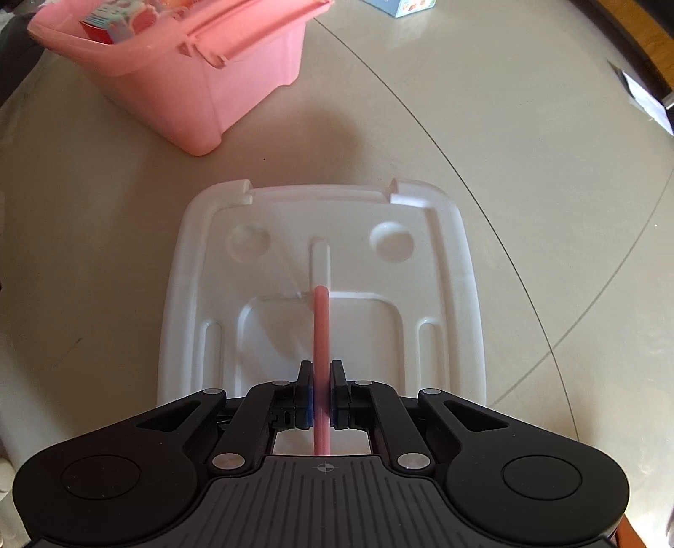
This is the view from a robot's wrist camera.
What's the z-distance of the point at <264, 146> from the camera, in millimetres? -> The camera is 218 mm from the point at <264, 146>.
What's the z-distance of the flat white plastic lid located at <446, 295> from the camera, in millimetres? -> The camera is 193 mm from the flat white plastic lid located at <446, 295>.
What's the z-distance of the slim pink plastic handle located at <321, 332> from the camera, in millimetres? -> The camera is 133 mm from the slim pink plastic handle located at <321, 332>.
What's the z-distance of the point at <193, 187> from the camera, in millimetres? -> The camera is 212 mm from the point at <193, 187>.
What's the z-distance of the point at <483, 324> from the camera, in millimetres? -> The camera is 212 mm from the point at <483, 324>.
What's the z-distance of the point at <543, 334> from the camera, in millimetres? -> The camera is 215 mm from the point at <543, 334>.
